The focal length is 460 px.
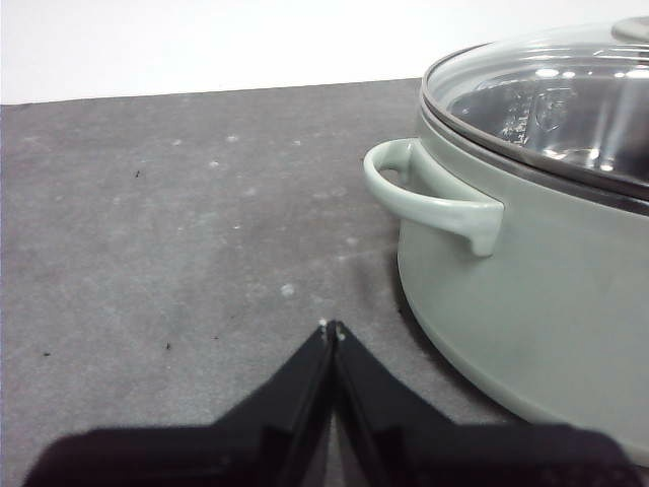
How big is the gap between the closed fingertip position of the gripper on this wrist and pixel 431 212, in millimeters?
73

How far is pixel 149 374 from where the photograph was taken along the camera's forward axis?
264 mm

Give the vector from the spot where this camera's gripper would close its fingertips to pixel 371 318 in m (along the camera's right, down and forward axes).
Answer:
(0.026, 0.021, 0.163)

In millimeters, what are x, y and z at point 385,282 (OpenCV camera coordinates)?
(38, 27, 324)

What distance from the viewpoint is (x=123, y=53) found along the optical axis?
66.8 centimetres

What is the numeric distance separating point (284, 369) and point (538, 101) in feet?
0.949

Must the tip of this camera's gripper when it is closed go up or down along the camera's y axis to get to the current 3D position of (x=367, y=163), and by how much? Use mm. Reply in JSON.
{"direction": "up", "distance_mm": 64}

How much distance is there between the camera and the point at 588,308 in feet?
0.551

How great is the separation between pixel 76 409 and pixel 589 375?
0.248 meters

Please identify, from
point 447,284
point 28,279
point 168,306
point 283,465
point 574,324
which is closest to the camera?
point 283,465

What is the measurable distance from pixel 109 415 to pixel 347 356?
193mm

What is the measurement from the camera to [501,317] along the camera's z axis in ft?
0.654

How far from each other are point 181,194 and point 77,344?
191mm

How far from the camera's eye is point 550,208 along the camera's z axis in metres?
0.162

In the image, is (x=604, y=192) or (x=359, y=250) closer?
(x=604, y=192)

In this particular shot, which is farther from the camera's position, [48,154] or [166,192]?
[48,154]

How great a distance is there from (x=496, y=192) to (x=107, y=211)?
1.171 feet

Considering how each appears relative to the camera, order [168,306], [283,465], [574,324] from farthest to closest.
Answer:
[168,306] → [574,324] → [283,465]

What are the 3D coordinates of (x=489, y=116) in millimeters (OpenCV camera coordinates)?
(101, -82, 297)

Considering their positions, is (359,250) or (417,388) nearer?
(417,388)

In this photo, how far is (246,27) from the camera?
669 mm

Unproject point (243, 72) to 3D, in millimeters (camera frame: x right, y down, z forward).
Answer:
(-134, -260, 701)

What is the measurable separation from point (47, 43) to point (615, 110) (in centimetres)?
70.9

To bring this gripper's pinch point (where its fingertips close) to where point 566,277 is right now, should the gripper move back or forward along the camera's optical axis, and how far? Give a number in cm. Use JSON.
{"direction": "forward", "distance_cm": 3.6}

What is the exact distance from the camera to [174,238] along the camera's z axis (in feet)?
1.239

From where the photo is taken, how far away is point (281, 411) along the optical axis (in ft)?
0.272

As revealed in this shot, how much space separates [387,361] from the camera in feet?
0.874
